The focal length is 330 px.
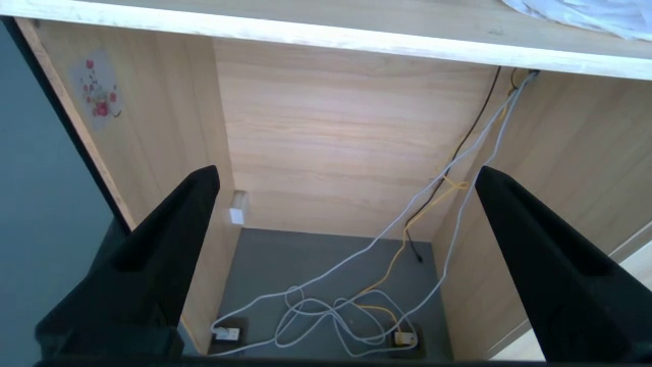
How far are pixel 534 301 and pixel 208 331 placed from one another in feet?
3.542

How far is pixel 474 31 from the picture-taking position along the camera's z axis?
0.300 meters

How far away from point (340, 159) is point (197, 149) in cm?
44.0

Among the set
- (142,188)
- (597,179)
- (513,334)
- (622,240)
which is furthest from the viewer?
(513,334)

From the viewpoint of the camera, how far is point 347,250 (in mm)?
1283

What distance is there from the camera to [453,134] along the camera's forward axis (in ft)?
3.219

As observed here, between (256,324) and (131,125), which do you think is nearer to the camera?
(131,125)

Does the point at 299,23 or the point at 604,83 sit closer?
the point at 299,23

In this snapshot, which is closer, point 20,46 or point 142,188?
point 20,46

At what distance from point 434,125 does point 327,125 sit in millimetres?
297

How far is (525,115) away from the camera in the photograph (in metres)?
0.824

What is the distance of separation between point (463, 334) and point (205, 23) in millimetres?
1077

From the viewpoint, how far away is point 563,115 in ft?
2.322

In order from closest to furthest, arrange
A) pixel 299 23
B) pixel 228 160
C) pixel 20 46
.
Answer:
pixel 299 23
pixel 20 46
pixel 228 160

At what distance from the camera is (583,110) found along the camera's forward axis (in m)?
0.663

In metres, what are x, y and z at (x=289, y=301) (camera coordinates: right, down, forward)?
(-0.132, 0.350, 1.150)

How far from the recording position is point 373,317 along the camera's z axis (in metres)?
1.143

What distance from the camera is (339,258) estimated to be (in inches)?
49.59

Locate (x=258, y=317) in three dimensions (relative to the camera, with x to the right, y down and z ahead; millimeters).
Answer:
(-228, 389, 1111)

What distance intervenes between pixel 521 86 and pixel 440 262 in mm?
644

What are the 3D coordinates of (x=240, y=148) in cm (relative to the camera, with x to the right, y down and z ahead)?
(-26.4, -14.0, 102.9)

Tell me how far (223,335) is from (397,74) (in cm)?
90.2

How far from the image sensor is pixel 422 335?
1.122 meters
